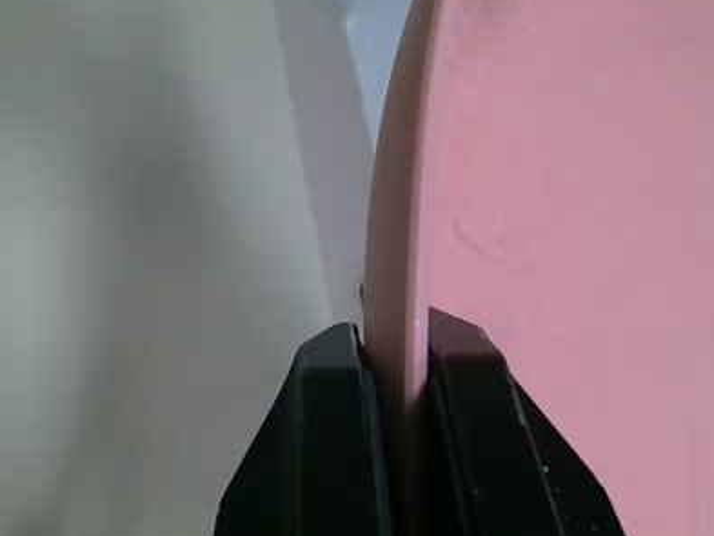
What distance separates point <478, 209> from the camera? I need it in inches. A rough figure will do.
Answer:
4 in
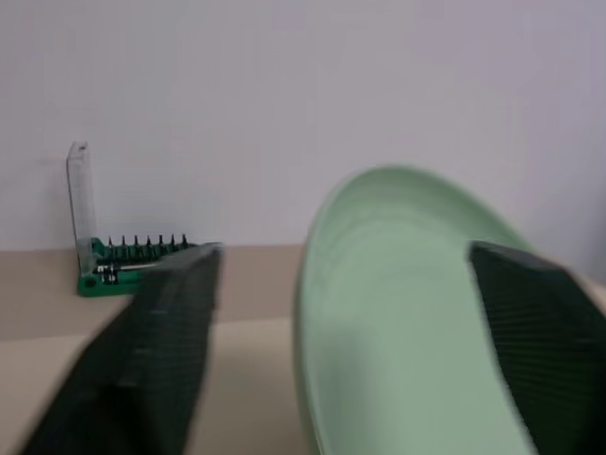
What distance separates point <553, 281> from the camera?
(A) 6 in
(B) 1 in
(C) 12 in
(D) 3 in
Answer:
D
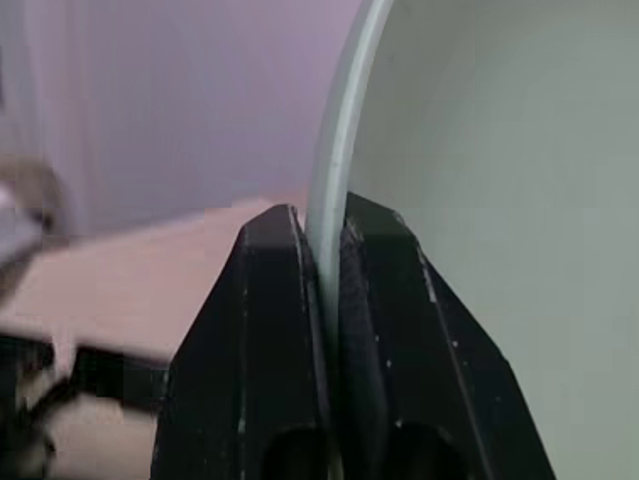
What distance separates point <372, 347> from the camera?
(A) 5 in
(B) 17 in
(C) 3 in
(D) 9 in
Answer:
C
